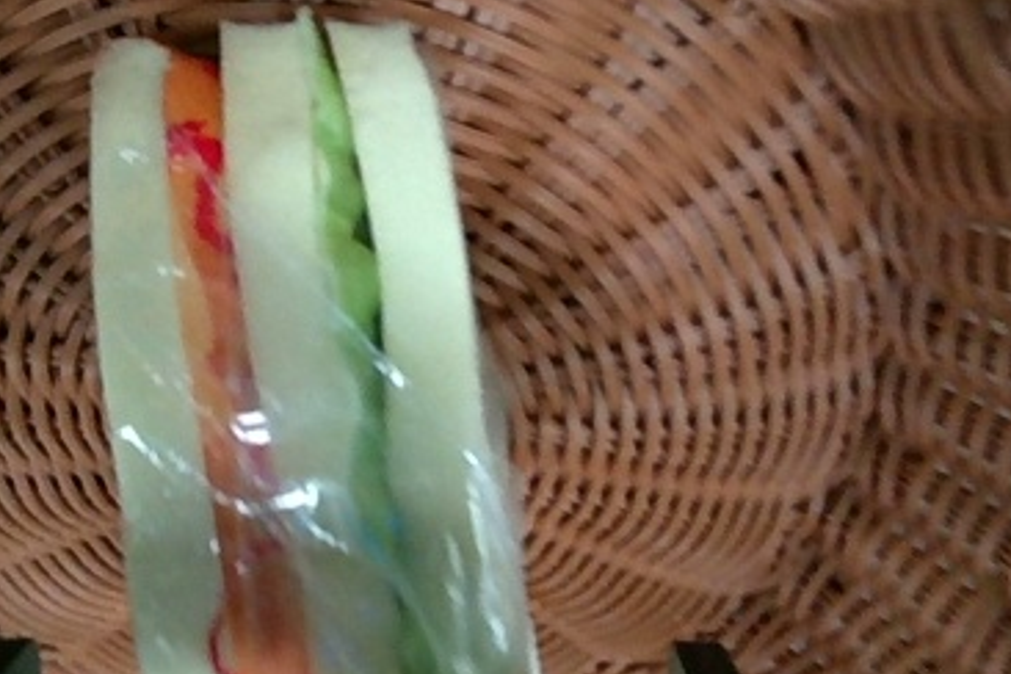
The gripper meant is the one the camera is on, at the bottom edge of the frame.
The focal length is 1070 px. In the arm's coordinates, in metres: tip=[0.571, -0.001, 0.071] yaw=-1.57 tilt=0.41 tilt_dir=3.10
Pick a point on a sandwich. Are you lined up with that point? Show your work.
Sandwich: at (313, 551)
Spot straight below the gripper: (364, 655)
Offset right in the image ≈ -0.004 m
Offset up in the image ≈ 0.032 m
Image right, in the arm's axes = (cos(yaw), sin(yaw)) = (cos(-1.57), sin(-1.57)) = (0.001, -1.000)
Image up, in the arm's axes = (-sin(yaw), cos(yaw)) = (1.000, 0.001)
Move = offset right × image right + offset up × image up = -0.004 × (0.001, -1.000) + 0.032 × (1.000, 0.001) = (0.032, 0.004) m
Goal = tip + move = (0.571, -0.001) + (0.032, 0.004) = (0.603, 0.003) m
Length of the move = √(0.032² + 0.004²) = 0.032 m
Lined up (within 0.02 m)? 0.032 ≥ 0.02, so no
